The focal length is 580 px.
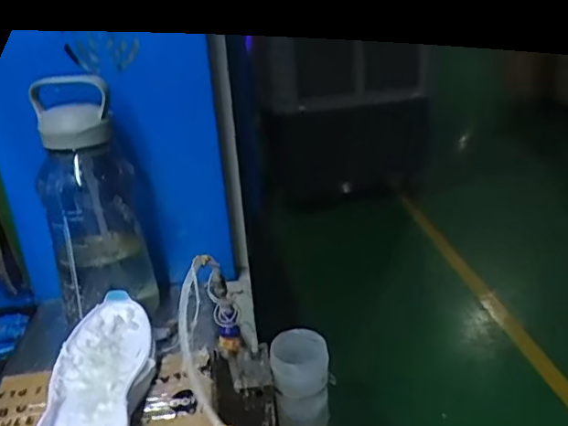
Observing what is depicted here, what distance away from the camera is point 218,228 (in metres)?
0.812

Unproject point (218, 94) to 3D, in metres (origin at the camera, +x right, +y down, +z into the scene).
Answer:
(-0.086, -0.154, 0.761)

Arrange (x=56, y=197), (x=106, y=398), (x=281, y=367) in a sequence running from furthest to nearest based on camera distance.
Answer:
(x=281, y=367)
(x=56, y=197)
(x=106, y=398)

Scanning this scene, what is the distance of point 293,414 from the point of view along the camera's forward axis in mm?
765

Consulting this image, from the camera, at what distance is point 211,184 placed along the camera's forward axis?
781mm

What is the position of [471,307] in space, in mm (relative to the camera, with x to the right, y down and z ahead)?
(835, 422, 2606)

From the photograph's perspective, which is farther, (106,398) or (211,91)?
(211,91)

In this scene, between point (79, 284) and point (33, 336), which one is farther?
point (33, 336)

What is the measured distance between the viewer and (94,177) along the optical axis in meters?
0.677

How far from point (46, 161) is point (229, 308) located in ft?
0.873

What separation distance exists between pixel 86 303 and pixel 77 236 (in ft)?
0.290

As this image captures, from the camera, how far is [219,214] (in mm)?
795

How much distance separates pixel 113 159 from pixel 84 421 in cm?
30.5

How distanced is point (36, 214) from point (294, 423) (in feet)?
1.390

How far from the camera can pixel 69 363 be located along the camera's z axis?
0.628m

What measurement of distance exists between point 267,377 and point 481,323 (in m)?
1.863

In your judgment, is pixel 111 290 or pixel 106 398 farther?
pixel 111 290

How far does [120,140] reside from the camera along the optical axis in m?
0.776

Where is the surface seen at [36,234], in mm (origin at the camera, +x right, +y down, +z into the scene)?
(-311, 27, 733)

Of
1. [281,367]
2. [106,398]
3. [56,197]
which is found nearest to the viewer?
[106,398]

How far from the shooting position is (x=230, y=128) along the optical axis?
79.1 centimetres

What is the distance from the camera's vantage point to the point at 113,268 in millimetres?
710

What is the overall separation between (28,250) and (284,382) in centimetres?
37.9
